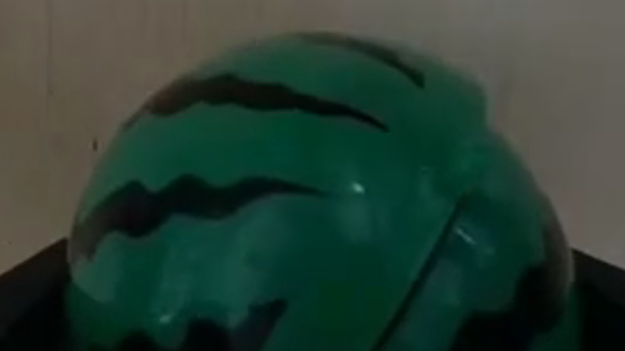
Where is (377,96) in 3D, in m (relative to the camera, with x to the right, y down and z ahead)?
(0.007, -0.008, 0.079)

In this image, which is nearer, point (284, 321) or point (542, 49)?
point (284, 321)

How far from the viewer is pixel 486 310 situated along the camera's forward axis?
3.04 inches

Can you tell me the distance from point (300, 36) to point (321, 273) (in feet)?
0.10

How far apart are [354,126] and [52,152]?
0.214 ft

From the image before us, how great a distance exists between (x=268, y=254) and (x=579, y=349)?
4.0 centimetres

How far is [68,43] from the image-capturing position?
0.12 m

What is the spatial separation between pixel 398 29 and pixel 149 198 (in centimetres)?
6.4

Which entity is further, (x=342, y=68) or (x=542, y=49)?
(x=542, y=49)

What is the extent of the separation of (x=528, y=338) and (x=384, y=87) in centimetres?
3.0

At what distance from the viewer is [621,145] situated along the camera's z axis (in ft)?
0.46

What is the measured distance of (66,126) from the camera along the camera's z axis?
12.0 centimetres

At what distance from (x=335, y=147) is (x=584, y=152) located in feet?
0.26

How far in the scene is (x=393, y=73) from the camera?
83 millimetres

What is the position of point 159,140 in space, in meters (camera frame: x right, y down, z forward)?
(-0.016, -0.004, 0.078)

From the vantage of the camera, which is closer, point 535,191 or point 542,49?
point 535,191

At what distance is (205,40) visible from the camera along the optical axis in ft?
0.40

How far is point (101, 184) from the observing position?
3.21 inches

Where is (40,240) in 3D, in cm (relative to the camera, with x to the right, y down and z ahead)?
(-4.6, 1.1, 12.4)

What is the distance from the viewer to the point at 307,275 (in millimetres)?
72

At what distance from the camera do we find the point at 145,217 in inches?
2.95
